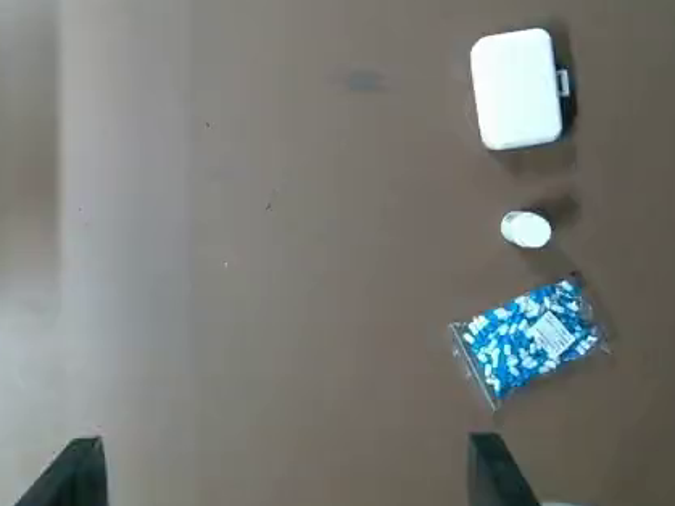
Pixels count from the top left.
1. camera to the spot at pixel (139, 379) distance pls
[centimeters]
Roughly 64.2 cm.
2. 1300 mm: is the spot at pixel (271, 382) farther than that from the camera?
Nope.
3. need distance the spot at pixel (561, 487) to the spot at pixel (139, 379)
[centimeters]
Roughly 45.4 cm.
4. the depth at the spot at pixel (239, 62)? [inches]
Roughly 23.8 in.
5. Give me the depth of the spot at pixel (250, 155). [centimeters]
Roughly 61.7 cm.
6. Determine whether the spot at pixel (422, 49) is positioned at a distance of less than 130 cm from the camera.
Yep.
